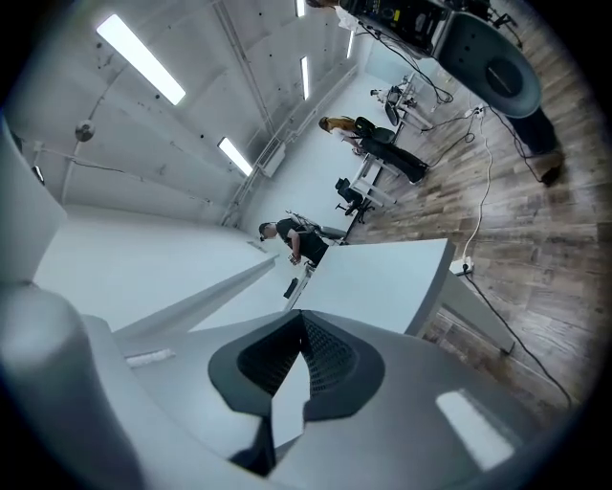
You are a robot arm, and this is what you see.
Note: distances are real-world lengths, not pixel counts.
How far apart, point to point, are the spot at pixel (185,160) and the spot at pixel (255,139)? Tell me briefly. Answer: Straight line: 6.1 feet.
Depth estimate for the spot at pixel (355,166), please. Tell me briefly. Answer: About 12.7 feet from the camera.
Measure the spot at pixel (355,166) to the spot at pixel (354,186), straight line. Tell me briefly. Answer: It comes to 6.6 feet.
Can you measure the spot at pixel (196,220) to the spot at pixel (251,256)? Tell me briefly. Answer: It's about 4.7 feet.
Compute the depth of the spot at pixel (251,256) in camera coordinates. Tell me briefly. Answer: That's 8.4 feet.
Tell me the distance from the viewpoint to the spot at pixel (185,160). Tell me briefly. Answer: About 5.9 feet.
Give me the depth of the spot at pixel (333,278). Tell me briefly. Answer: 1.9 feet, roughly.
